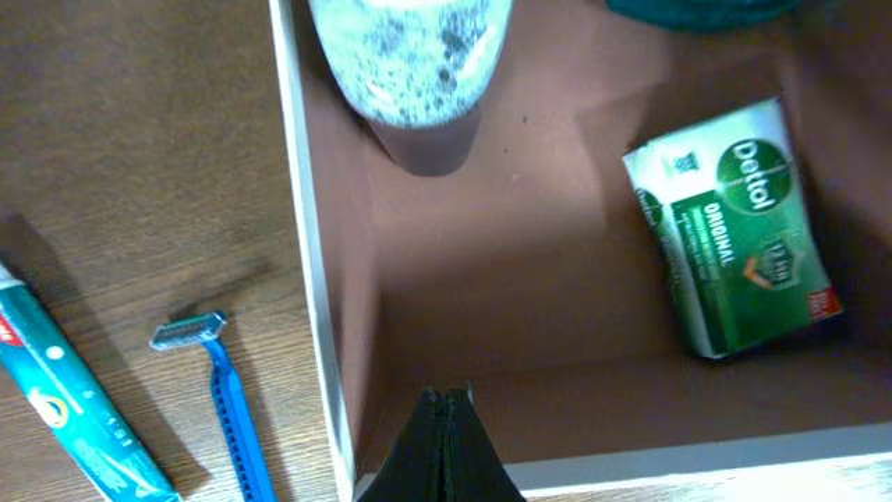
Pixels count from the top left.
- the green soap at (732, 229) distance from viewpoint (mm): 172
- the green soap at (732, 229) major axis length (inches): 4
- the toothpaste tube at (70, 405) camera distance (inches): 8
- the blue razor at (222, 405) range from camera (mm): 199
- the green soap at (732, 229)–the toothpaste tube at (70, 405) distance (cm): 28
